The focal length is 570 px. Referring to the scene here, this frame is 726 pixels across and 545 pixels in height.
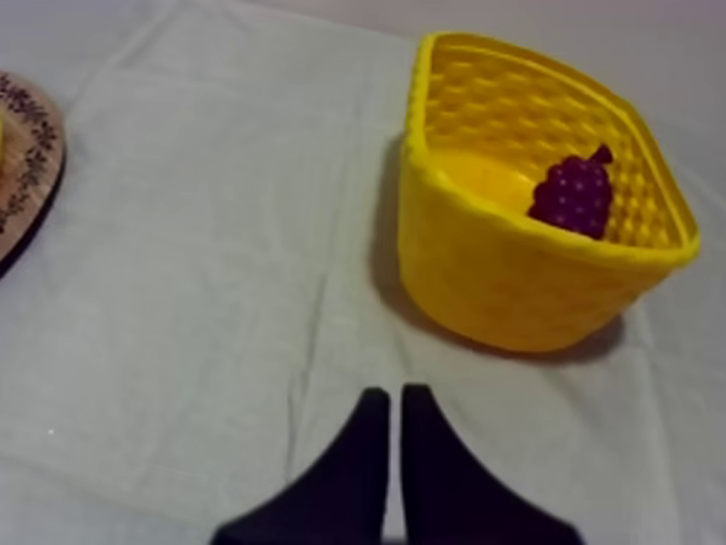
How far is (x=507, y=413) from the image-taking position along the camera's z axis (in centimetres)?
31.7

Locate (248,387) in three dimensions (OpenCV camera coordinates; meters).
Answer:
(-0.062, 0.061, 0.294)

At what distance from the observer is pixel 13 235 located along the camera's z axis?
12.06 inches

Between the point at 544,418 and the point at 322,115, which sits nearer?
the point at 544,418

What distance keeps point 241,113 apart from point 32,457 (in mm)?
317

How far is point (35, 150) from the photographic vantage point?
360 mm

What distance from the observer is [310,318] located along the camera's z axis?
333 mm

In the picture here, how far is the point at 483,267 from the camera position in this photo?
28.8cm

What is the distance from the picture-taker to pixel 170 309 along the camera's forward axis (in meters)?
0.32

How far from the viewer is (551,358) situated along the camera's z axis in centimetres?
35.3

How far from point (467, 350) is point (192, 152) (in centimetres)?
24.8

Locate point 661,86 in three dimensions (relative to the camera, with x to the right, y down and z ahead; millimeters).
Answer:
(383, -246, 629)

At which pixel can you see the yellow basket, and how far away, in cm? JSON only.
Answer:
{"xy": [496, 283], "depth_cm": 29.5}

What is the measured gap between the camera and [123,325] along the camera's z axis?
30.1cm

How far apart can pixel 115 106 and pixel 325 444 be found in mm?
332

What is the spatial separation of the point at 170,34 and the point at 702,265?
579 millimetres

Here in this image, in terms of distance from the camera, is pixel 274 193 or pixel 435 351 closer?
pixel 435 351

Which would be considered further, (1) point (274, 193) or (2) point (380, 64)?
(2) point (380, 64)
